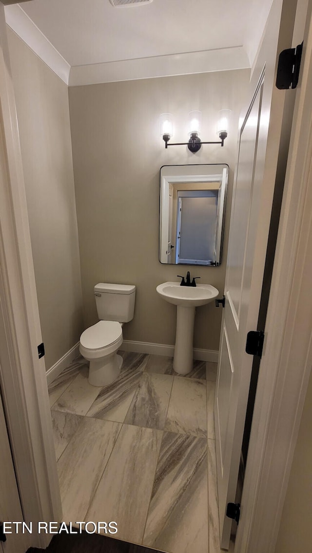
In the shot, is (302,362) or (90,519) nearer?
(302,362)

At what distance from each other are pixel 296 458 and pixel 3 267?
1.09 metres

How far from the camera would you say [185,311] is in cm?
203

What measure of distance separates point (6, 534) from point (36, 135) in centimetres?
221

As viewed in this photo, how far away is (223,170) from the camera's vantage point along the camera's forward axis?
75.9 inches

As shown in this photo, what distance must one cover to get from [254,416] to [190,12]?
2.24 metres

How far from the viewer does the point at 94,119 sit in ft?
6.75

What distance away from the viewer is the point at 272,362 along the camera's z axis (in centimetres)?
69

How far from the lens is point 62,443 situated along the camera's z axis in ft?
4.91

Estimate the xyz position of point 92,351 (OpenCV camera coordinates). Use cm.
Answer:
(-49, 59, 181)

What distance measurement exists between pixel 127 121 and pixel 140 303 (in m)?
1.66

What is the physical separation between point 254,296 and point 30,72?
6.88 feet

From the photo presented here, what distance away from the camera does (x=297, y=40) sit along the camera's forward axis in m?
0.58

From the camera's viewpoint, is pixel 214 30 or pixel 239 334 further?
pixel 214 30

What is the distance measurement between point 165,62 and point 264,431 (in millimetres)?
2477

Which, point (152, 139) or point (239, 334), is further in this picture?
point (152, 139)

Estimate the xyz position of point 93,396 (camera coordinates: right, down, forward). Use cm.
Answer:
(-51, 98, 188)

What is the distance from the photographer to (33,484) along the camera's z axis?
950mm

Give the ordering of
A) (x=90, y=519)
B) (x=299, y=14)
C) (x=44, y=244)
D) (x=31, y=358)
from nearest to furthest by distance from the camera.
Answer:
(x=299, y=14) < (x=31, y=358) < (x=90, y=519) < (x=44, y=244)

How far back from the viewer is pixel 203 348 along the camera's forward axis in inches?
92.7

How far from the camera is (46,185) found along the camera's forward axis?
1.84 meters

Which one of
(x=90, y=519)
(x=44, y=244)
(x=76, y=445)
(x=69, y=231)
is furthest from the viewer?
(x=69, y=231)

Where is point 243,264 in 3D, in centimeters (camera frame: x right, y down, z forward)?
(35, -5, 92)
